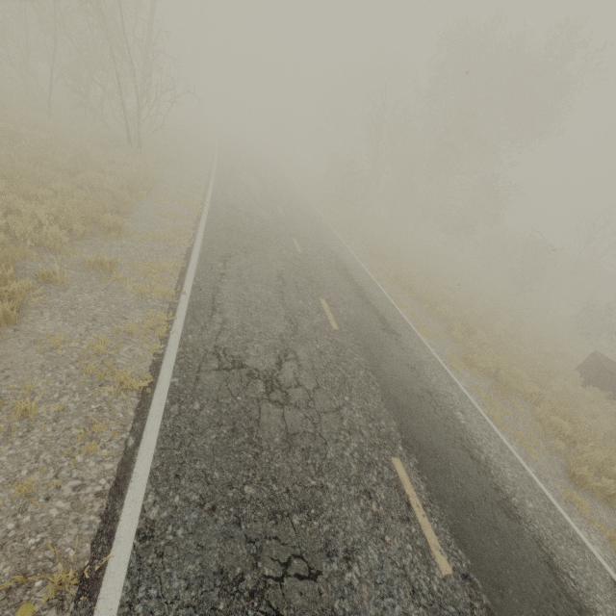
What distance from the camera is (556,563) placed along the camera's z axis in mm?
4605

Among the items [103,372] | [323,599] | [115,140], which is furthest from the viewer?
[115,140]

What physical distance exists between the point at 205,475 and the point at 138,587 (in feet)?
3.58

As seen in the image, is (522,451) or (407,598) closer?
(407,598)

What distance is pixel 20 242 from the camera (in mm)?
6020

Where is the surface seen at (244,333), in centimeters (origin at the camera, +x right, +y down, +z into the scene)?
(-127, 51, 621)

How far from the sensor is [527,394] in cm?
1011

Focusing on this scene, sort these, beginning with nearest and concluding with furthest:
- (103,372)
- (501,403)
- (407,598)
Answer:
(407,598) < (103,372) < (501,403)

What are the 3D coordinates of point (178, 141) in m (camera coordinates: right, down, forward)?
(-9.18, -11.84, 21.84)

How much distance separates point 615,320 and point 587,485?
65.7 ft

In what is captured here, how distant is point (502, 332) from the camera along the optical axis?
14273mm

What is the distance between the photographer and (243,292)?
7.60 meters

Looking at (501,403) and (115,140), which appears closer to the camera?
(501,403)

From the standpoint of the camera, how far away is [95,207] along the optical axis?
800cm

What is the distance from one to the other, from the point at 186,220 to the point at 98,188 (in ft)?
8.56

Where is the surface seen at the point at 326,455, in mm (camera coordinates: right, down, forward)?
(273, 2149, 4480)

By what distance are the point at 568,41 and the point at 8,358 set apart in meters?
34.1

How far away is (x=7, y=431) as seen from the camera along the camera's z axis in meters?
3.37

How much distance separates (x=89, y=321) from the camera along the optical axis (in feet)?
16.8

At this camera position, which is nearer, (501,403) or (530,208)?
(501,403)

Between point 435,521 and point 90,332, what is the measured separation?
5899 millimetres

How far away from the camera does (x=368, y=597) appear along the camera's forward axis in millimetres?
3207
